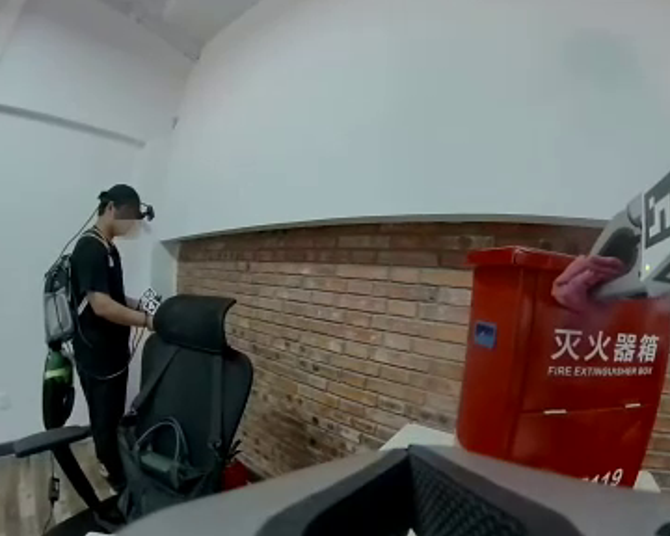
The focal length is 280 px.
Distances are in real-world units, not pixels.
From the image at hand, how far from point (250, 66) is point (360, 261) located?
1.48 meters

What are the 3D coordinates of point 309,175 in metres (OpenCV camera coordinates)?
(-0.103, -0.358, 1.107)

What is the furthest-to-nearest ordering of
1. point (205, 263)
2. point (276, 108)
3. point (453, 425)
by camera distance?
point (205, 263) → point (276, 108) → point (453, 425)

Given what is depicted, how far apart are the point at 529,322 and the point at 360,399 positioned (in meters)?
0.86

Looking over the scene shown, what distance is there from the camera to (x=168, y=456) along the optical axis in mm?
733

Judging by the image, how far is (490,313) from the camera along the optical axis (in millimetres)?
378

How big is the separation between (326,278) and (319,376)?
42.2 centimetres

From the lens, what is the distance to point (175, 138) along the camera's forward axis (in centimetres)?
221.5

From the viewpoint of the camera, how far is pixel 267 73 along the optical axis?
1.45 m

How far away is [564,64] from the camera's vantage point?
545 millimetres

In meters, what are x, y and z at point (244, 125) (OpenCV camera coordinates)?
(-0.504, -0.767, 1.492)

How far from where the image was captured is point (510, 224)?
0.74 meters

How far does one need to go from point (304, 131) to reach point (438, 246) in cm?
74.4

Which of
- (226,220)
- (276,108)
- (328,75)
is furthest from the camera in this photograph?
(226,220)

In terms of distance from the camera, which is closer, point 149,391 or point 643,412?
point 643,412

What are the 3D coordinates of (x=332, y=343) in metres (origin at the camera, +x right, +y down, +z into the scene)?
(-0.017, 0.306, 1.129)

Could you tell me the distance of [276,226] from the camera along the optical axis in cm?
124.5

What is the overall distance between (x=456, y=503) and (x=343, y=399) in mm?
1106

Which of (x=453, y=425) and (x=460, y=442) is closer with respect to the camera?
(x=460, y=442)

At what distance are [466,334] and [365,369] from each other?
41.4cm

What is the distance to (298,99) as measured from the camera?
4.022ft

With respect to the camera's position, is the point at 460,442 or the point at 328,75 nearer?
the point at 460,442

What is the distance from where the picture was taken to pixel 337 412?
108.0 centimetres
